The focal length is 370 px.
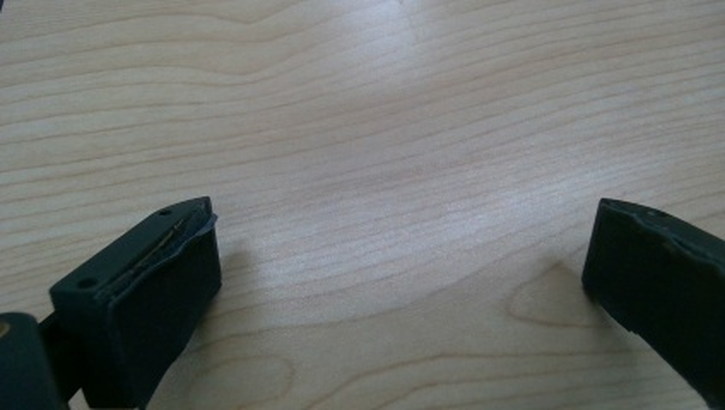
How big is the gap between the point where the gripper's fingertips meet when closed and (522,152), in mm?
44

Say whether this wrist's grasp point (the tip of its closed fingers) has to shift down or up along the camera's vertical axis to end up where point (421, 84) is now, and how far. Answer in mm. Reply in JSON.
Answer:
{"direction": "up", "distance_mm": 43}

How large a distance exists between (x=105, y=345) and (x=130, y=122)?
0.091m

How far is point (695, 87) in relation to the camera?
0.410ft

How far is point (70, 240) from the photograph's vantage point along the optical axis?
0.350ft

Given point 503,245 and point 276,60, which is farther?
point 276,60

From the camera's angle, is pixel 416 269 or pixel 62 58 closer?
pixel 416 269

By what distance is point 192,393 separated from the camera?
9.0 cm

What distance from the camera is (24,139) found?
0.121 metres

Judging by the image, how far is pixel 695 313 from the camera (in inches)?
2.42

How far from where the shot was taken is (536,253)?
0.338ft

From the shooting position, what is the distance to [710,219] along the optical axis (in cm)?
10.6

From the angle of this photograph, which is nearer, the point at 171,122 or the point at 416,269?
the point at 416,269

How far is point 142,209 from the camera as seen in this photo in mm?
110

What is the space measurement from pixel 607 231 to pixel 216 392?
0.319 feet

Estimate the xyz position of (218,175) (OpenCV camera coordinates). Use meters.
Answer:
(-0.045, -0.009, 0.114)

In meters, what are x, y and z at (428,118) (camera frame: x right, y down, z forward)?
(0.021, -0.028, 0.121)

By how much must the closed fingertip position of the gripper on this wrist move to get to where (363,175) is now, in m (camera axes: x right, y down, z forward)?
(-0.010, -0.011, 0.002)

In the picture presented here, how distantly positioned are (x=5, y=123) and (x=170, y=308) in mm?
110

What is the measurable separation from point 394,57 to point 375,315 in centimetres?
8.9

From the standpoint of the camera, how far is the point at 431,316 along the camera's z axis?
9.7cm

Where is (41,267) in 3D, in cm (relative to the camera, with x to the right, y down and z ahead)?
(-9.0, 1.7, 10.4)

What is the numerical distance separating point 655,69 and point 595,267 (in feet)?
0.300

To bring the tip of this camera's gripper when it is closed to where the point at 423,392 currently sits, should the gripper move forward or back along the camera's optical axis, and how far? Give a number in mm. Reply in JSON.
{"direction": "back", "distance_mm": 22}
